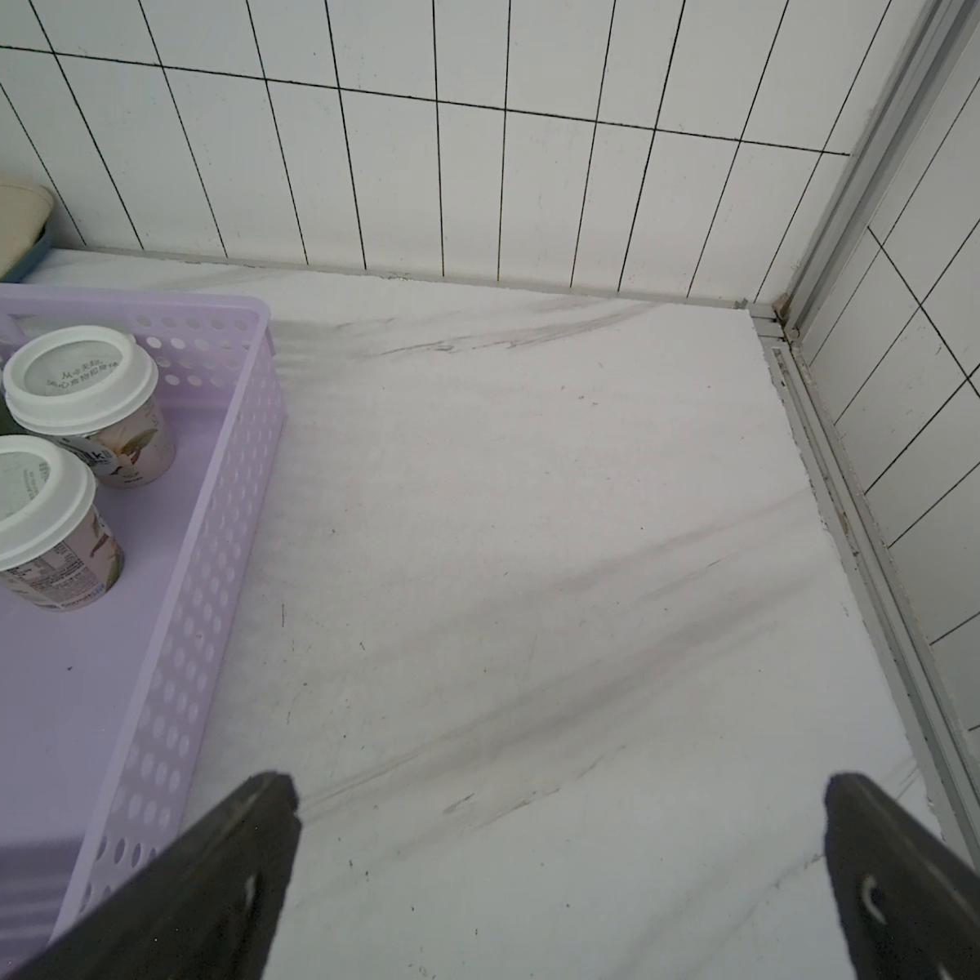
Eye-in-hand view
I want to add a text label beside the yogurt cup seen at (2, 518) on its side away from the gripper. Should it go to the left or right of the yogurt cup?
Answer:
left
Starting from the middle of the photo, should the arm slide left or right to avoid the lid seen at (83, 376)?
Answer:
right
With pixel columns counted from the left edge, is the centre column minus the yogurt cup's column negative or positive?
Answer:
positive
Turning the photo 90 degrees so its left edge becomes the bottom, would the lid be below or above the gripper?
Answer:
below
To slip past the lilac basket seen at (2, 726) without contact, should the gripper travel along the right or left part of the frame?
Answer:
right
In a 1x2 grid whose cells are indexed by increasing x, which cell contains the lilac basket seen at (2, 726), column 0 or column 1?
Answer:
column 0
